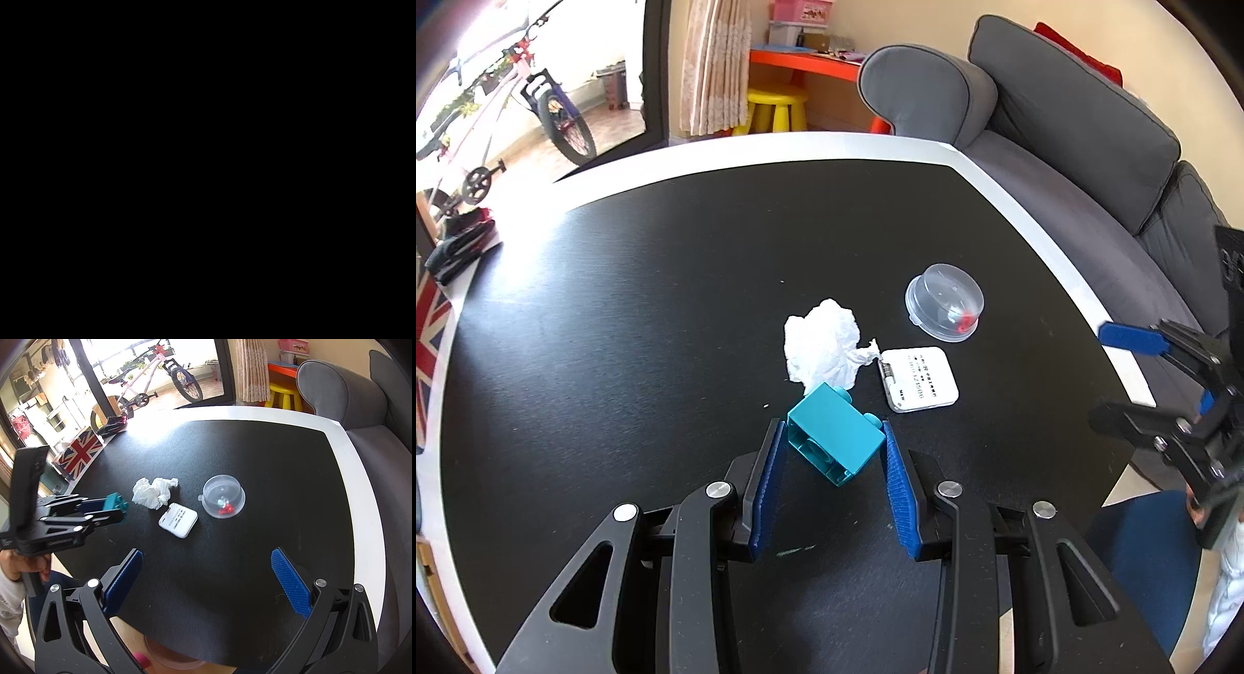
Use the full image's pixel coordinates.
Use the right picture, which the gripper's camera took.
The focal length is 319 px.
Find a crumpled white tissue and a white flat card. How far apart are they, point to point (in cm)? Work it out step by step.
Crumpled white tissue: at (823, 343), depth ~ 15.5 cm
White flat card: at (921, 379), depth ~ 18.7 cm
Offset in the image plane ~ 6.2 cm
Depth offset = 18.7 - 15.5 = 3.2 cm
Straight-line distance = sqrt(offset in the image plane**2 + depth offset**2) = sqrt(6.2**2 + 3.2**2) = 7.0 cm
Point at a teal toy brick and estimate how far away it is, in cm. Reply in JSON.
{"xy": [833, 438], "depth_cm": 10.4}
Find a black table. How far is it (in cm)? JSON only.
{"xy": [624, 312], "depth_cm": 18.0}
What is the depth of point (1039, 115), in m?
0.611
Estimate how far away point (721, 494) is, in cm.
7.4
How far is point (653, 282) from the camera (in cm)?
19.6
